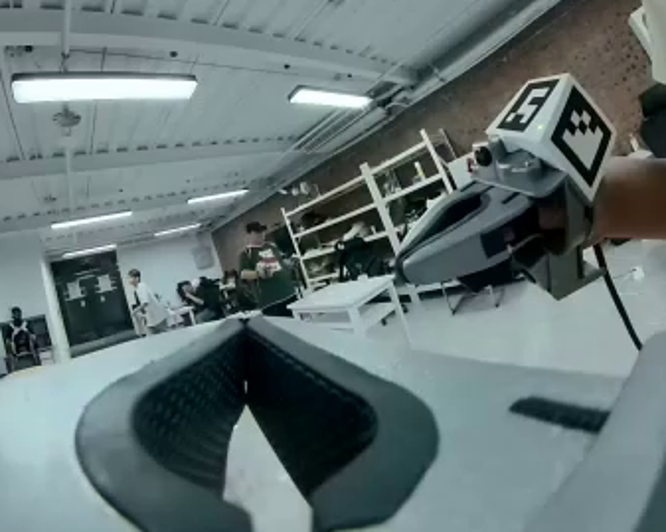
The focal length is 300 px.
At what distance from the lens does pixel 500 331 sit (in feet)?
8.918

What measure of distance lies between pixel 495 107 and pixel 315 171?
3162 mm

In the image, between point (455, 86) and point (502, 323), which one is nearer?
point (502, 323)

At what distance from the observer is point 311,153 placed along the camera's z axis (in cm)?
493.5

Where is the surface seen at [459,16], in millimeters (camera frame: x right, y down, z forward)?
(1630, -2575, 2642)

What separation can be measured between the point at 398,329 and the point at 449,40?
3.522 m

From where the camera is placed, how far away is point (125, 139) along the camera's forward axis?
95.80 inches

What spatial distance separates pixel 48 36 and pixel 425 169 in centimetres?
434.3

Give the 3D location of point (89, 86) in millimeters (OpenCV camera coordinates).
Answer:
(-1357, -974, 1102)

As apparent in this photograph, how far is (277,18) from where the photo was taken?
5.631 ft

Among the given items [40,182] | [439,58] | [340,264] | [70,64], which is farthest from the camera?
[340,264]

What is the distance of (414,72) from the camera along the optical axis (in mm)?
3569

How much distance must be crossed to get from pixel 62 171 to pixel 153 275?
331.1cm

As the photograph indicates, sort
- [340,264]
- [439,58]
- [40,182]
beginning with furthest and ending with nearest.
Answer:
[340,264], [439,58], [40,182]

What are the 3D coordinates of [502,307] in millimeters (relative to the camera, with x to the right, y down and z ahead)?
(1728, 479, 3153)

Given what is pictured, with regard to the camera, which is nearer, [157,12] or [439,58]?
[157,12]

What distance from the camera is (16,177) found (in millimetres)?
1779

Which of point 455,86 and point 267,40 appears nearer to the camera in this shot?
point 267,40

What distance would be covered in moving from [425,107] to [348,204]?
1963 millimetres

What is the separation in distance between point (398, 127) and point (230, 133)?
8.346ft

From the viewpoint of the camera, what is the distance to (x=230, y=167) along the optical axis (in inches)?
179.96

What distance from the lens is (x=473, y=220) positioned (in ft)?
0.748

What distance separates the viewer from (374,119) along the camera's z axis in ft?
13.916
